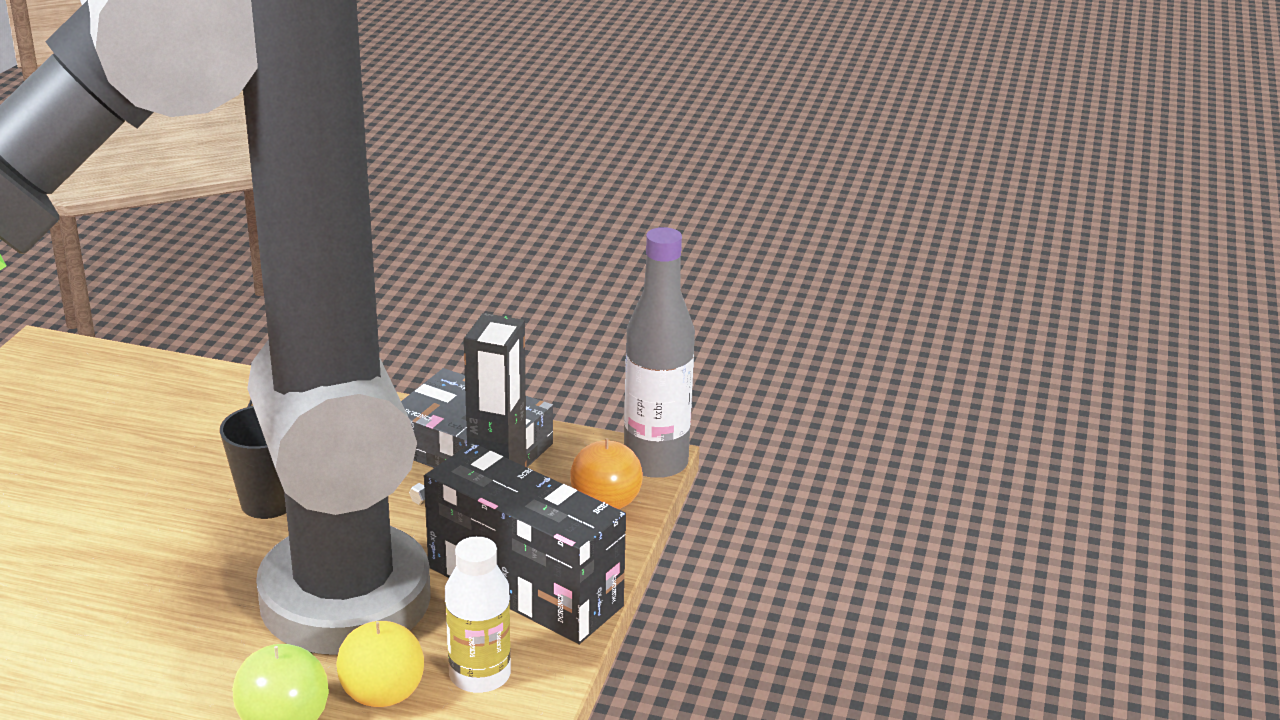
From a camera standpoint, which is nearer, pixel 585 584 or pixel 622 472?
pixel 585 584

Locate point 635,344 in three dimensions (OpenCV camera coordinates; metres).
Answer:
(-0.004, -0.013, 1.486)

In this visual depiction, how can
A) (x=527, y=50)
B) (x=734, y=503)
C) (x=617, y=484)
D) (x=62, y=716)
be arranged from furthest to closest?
(x=527, y=50)
(x=734, y=503)
(x=617, y=484)
(x=62, y=716)

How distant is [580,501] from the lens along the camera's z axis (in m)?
1.353

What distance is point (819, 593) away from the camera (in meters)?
2.788

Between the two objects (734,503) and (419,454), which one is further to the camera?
(734,503)

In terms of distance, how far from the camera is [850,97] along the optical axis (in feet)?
14.933

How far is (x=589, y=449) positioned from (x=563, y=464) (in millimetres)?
82

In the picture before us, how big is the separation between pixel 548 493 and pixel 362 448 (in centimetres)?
17.5

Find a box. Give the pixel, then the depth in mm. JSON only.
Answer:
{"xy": [496, 386], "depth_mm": 1403}

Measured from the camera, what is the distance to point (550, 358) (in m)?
3.387

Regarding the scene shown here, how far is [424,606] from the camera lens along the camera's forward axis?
4.496 feet

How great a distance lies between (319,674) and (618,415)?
1.987 m

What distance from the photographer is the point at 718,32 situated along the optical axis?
4.935m

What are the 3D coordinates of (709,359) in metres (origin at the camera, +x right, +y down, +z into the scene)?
(0.138, -0.001, 3.399)

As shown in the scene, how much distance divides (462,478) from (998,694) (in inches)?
57.39

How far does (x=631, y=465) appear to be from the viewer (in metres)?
1.479

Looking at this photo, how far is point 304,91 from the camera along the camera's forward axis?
111.6 centimetres
